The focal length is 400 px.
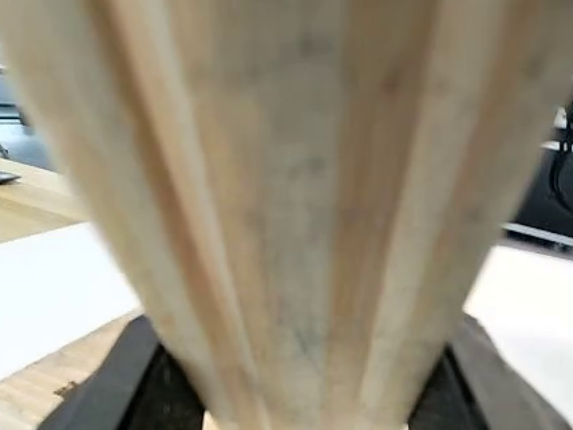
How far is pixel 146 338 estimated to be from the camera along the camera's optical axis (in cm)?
6.7

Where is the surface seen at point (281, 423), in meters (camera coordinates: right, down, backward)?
(-0.001, 0.039, -0.071)

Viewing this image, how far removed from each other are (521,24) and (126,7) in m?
0.03

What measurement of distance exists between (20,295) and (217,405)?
1.099 feet

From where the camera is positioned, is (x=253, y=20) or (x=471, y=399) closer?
(x=253, y=20)

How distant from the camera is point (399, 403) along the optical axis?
0.07m

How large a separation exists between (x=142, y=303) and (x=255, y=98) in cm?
3.6

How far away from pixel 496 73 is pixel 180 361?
60mm

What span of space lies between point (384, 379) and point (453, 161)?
39 millimetres

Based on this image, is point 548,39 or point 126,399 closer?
point 548,39

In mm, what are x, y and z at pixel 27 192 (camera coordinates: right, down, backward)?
(-376, -31, -606)

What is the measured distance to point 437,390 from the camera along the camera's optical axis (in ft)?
0.21

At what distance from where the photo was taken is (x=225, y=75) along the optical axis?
0.04 meters

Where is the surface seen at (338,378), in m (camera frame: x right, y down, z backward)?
(0.008, 0.026, -0.061)

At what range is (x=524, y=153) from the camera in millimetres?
40

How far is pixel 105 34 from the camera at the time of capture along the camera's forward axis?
37 mm

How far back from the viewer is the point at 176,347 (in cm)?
6.3

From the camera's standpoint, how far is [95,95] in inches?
1.53

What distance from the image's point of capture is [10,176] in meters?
0.67
